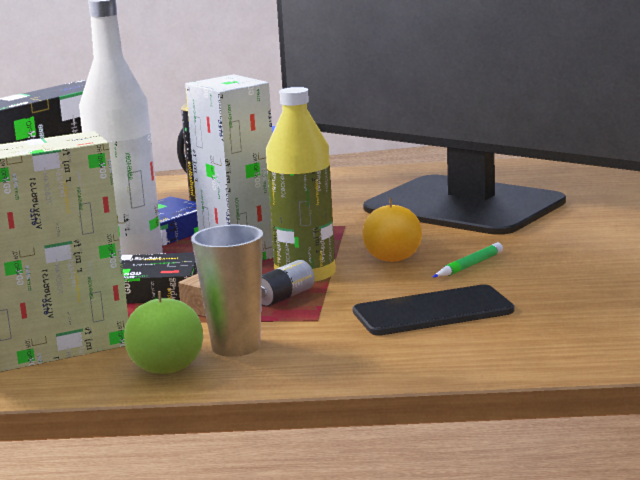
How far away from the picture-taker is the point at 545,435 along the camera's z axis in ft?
8.07

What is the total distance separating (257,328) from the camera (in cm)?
116.8

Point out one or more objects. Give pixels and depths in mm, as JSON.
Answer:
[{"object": "box", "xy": [156, 275], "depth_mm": 1304}, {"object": "phone", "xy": [432, 309], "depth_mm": 1228}]

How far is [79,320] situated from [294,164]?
0.28 meters

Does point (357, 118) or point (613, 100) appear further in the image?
point (357, 118)

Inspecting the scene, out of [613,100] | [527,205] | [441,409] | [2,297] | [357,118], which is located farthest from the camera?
[357,118]

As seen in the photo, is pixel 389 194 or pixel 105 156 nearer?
pixel 105 156

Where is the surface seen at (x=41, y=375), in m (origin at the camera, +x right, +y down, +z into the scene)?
(-0.258, 0.125, 1.148)

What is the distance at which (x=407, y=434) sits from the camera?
2497mm

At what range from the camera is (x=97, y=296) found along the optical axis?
1177mm

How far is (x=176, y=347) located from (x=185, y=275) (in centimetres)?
20.5

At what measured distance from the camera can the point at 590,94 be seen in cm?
142.3

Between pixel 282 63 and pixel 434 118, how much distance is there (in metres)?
0.25

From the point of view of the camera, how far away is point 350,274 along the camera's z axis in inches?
53.60

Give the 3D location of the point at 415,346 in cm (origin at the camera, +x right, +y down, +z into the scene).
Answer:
(9.0, 10.0, 116.3)

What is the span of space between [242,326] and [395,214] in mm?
286

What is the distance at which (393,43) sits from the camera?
61.84 inches

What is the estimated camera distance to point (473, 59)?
1505 millimetres
